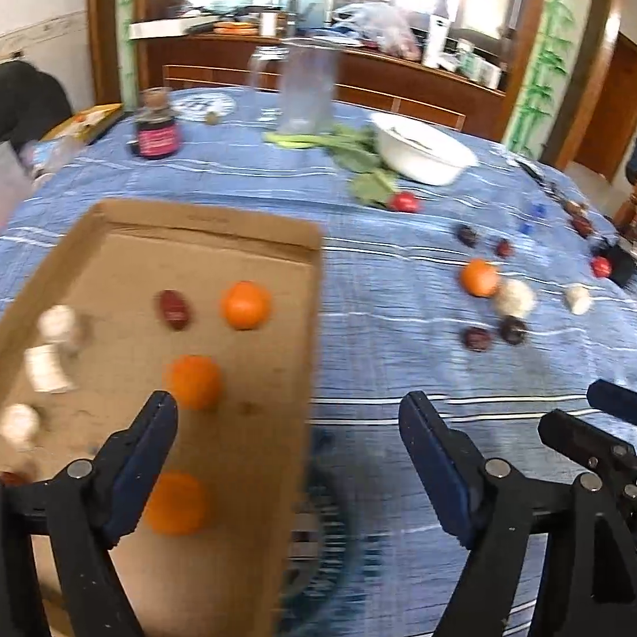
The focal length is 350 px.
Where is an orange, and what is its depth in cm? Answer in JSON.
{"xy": [247, 303], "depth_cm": 22.7}
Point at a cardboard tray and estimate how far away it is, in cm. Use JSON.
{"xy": [202, 594], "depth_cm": 12.7}
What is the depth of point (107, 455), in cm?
7.3
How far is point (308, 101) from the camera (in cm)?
41.8
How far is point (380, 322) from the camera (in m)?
0.258
